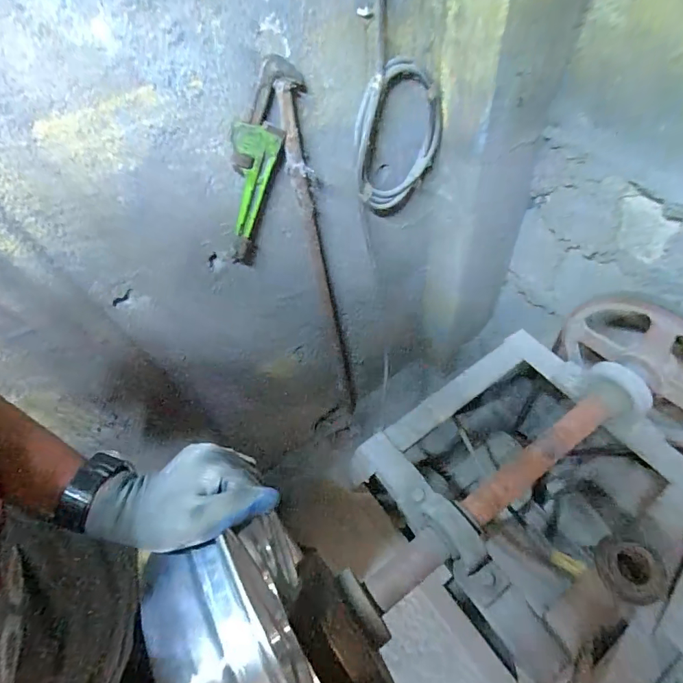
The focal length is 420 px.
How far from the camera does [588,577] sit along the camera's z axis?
53.3 cm

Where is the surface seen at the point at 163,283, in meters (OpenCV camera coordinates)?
(-0.270, -0.089, 0.668)

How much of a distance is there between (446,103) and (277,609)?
2.479 ft

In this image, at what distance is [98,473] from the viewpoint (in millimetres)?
375

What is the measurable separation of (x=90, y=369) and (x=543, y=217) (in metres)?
0.921

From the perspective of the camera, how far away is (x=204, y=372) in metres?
0.825

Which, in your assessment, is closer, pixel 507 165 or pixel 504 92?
pixel 504 92

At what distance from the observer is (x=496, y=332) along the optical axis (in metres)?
1.169

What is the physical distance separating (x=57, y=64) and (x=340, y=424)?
41.32 inches

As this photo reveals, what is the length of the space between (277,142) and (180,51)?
14.7 centimetres

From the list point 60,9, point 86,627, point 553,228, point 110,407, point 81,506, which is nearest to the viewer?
point 81,506

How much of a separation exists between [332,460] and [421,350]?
418 mm

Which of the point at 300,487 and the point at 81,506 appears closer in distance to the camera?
the point at 81,506

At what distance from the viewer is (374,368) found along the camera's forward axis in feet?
4.220

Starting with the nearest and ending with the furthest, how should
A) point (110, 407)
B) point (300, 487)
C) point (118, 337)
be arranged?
1. point (118, 337)
2. point (110, 407)
3. point (300, 487)

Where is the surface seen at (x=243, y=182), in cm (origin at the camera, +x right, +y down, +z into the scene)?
(-13.7, -22.7, 61.4)

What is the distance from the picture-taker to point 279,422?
3.473ft

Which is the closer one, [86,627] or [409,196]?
[86,627]

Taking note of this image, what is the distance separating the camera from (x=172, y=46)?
1.564 ft

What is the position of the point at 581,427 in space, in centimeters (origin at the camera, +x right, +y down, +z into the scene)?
(34.3, 12.2, 58.3)

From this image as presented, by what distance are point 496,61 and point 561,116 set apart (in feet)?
0.817

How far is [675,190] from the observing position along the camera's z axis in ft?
2.142

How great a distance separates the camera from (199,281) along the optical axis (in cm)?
71.5
